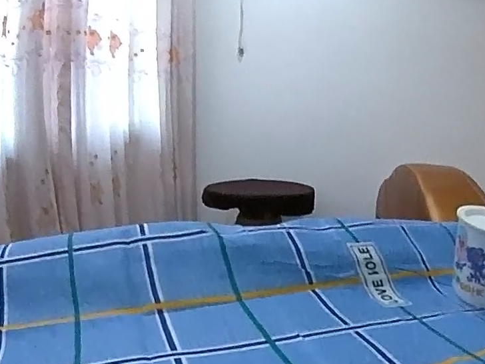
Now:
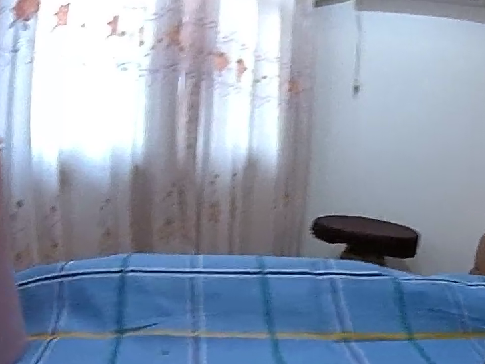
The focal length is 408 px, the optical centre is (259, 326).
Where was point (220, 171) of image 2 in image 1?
[99, 151]
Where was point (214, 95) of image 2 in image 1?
[87, 74]
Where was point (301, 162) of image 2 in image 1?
[187, 131]
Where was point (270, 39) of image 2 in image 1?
[146, 10]
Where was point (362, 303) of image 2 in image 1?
[180, 266]
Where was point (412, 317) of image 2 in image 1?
[240, 275]
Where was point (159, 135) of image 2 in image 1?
[29, 123]
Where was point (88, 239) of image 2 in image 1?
out of view
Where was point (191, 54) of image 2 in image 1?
[58, 36]
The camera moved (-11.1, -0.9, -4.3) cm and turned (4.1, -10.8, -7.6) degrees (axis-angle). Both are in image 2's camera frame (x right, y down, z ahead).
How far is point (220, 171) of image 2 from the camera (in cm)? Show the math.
Match in image 1: (99, 151)
Lens distortion: too large to triangulate
Depth by eye ≈ 172.3 cm
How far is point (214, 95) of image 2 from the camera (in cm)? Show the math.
Match in image 1: (87, 74)
Lens distortion: too large to triangulate
Depth by eye ≈ 150.9 cm
